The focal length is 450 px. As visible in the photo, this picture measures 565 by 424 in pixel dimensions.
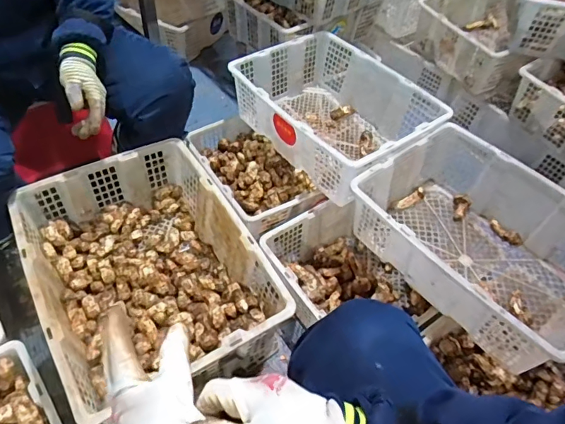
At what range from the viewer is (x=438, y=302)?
91.4 cm

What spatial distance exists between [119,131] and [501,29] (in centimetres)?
136.8

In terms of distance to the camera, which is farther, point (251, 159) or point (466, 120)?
point (466, 120)

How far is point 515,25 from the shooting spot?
1.266 metres

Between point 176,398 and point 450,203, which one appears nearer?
point 176,398

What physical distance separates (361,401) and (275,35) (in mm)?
1144

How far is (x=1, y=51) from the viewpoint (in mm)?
803

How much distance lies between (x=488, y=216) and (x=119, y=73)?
887 mm

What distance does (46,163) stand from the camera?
1254 mm

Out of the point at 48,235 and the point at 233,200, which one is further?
the point at 233,200

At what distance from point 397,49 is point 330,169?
792 mm

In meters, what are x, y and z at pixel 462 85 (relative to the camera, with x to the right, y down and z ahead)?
(0.577, -0.407, 1.440)

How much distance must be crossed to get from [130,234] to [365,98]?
0.749 m

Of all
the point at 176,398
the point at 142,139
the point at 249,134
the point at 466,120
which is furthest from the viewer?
the point at 466,120

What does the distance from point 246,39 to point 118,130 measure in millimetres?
662

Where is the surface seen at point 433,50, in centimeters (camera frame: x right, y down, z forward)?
(49.8, -53.6, 147.6)

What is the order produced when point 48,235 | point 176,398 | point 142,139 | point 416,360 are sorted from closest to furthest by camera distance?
point 176,398 → point 416,360 → point 48,235 → point 142,139

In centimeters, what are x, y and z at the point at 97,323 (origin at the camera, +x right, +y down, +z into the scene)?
(-32.9, 19.6, 78.5)

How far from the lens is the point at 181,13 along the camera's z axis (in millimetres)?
1505

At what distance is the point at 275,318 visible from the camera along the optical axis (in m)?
0.706

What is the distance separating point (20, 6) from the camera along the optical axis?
2.549 feet

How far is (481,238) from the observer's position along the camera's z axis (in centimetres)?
105.8

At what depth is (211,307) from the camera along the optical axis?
2.665 feet
